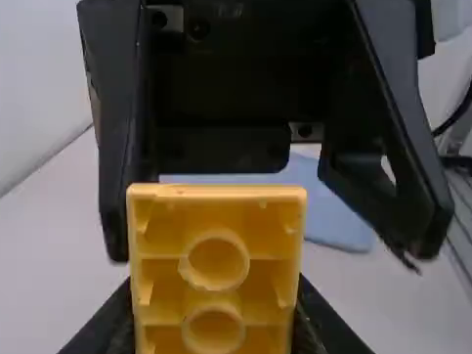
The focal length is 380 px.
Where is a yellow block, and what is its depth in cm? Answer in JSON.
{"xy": [216, 249], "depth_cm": 7.3}
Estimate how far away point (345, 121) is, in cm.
12.6
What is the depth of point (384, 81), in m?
0.094
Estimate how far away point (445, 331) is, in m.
0.466
